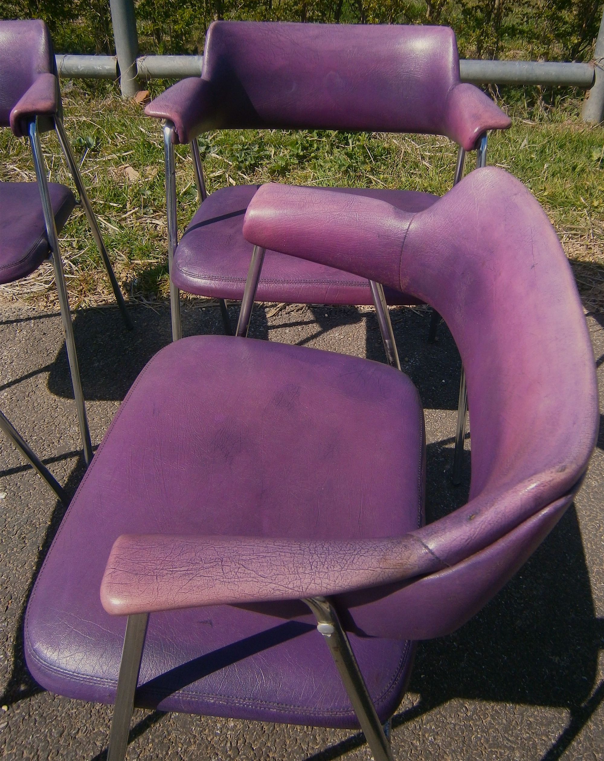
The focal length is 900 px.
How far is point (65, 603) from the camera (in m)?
0.897
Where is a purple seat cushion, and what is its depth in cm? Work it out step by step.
Position in the image: (235, 485)
Opposite edges: (110, 701), (351, 357)
Span in the image = √((351 - 110)² + (701 - 357)²) = 420 px
Physical span ≈ 46.3 cm
Distance = focal length × physical span / span in the image = 900 × 46.3 / 420 = 99.2 cm
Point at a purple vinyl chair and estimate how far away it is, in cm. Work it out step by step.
Position in the image: (309, 101)
Opposite edges: (172, 333), (411, 29)
Span in the image = √((411 - 172)² + (333 - 29)²) = 387 px
Physical span ≈ 64.1 cm
Distance = focal length × physical span / span in the image = 900 × 64.1 / 387 = 149.1 cm
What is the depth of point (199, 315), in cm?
198.8
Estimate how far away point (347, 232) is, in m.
1.067
